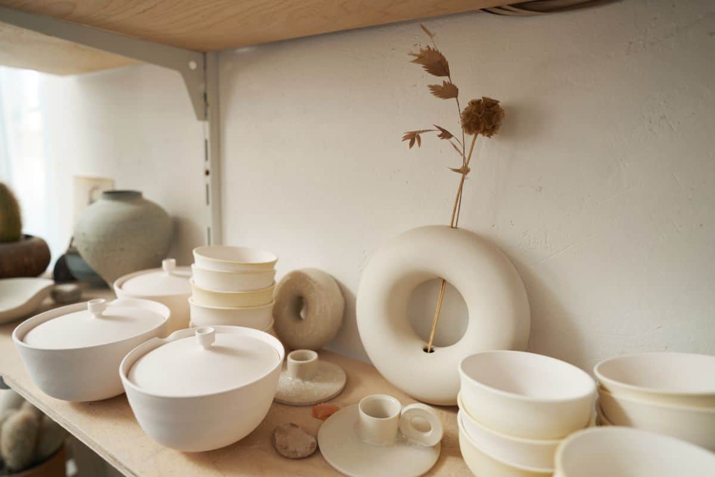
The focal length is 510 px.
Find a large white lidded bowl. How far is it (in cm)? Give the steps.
Location: (202, 384)
Opposite edges: (129, 402), (279, 368)
Size in the image = √((279 − 129)² + (402 − 368)²) = 154 px
Physical size ≈ 16.3 cm
Depth = focal length × physical size ÷ size in the image = 510 × 16.3 ÷ 154 = 54.0 cm
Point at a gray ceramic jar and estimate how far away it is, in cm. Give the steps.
Location: (122, 234)
Opposite edges: (75, 244), (171, 225)
Size in the image = √((171 − 75)² + (244 − 225)²) = 98 px
Physical size ≈ 18.5 cm
Depth = focal length × physical size ÷ size in the image = 510 × 18.5 ÷ 98 = 96.3 cm
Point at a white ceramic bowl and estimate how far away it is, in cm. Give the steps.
Location: (202, 409)
Opposite edges: (133, 412), (275, 392)
Size in the image = √((275 − 133)² + (412 − 392)²) = 143 px
Physical size ≈ 14.6 cm
Depth = focal length × physical size ÷ size in the image = 510 × 14.6 ÷ 143 = 52.1 cm
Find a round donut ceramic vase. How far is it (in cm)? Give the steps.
Location: (472, 284)
Opposite edges: (372, 362), (503, 254)
Size in the image = √((503 − 372)² + (362 − 254)²) = 170 px
Physical size ≈ 21.8 cm
Depth = focal length × physical size ÷ size in the image = 510 × 21.8 ÷ 170 = 65.4 cm
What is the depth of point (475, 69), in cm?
66.5
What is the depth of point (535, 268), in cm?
65.2
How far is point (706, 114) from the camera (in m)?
0.541
